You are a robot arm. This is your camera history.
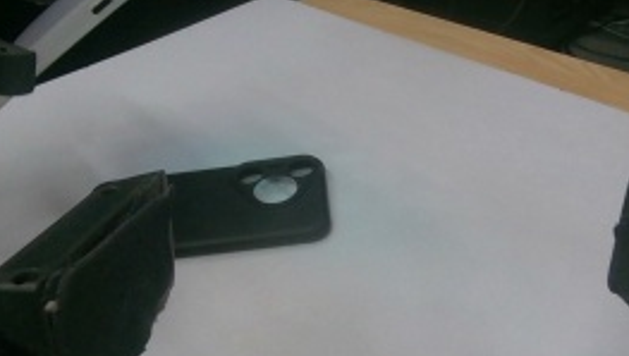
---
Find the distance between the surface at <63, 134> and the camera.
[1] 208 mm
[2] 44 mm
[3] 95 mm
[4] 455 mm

4

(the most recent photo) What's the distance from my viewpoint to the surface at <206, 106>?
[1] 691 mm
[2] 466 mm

2

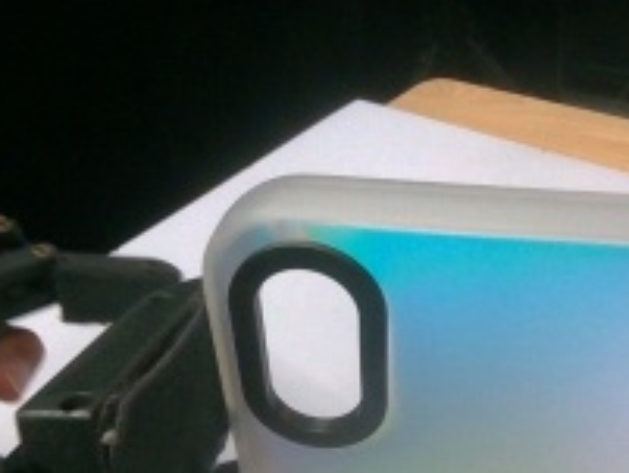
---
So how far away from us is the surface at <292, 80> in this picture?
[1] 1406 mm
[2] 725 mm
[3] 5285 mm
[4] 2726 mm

1

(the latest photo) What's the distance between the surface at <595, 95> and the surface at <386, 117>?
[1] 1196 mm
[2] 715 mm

1

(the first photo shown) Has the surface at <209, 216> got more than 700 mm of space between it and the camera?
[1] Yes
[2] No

2

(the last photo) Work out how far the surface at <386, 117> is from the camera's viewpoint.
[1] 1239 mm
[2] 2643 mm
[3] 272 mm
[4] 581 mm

4

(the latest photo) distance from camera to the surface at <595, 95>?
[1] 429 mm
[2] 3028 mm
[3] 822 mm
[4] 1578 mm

4

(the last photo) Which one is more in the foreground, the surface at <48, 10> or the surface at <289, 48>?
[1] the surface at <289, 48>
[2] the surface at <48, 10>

2

